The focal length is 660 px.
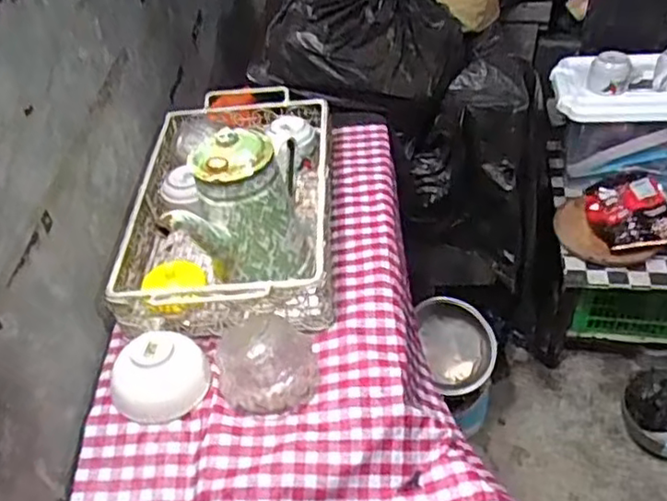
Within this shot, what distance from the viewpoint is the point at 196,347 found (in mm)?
746

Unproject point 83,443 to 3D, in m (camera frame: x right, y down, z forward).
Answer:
(-0.263, 0.203, 0.695)

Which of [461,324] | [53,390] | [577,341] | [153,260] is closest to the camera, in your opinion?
[53,390]

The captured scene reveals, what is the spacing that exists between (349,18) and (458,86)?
218mm

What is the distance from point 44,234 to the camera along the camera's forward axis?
66.5 centimetres

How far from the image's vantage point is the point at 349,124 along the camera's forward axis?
1.058m

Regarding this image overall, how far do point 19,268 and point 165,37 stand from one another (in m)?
0.596

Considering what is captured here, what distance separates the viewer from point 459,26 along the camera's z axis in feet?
3.893

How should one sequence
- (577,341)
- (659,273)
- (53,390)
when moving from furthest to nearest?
(577,341)
(659,273)
(53,390)

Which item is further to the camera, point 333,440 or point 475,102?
point 475,102

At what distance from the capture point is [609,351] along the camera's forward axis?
1574 millimetres

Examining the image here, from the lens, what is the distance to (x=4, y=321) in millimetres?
589

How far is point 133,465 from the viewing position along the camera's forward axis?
681mm

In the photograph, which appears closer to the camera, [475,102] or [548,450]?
[475,102]

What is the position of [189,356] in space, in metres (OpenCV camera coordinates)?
(-0.160, 0.118, 0.734)

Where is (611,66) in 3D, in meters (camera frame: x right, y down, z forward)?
(0.549, -0.363, 1.306)

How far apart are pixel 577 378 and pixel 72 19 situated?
129.7cm

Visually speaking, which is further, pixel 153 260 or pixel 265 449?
pixel 153 260

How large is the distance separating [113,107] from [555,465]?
1119 mm

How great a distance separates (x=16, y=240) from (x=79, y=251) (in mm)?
122

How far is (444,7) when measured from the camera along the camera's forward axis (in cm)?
119.1

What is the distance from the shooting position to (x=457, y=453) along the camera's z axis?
0.694m

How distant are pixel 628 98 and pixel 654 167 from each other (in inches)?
6.59
